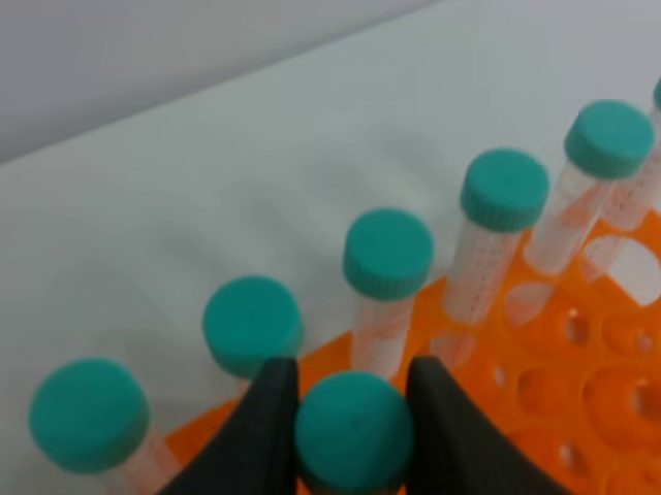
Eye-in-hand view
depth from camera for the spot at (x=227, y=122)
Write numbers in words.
Three hundred twenty-nine millimetres

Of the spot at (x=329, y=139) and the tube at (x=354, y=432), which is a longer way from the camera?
The spot at (x=329, y=139)

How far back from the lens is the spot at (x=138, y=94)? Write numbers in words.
Three hundred thirty-seven millimetres

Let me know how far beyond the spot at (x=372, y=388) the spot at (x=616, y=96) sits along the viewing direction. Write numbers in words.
Two hundred thirty-seven millimetres

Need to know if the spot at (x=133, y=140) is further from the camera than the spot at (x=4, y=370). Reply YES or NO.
YES

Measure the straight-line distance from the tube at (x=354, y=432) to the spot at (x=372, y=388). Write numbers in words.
Nine millimetres

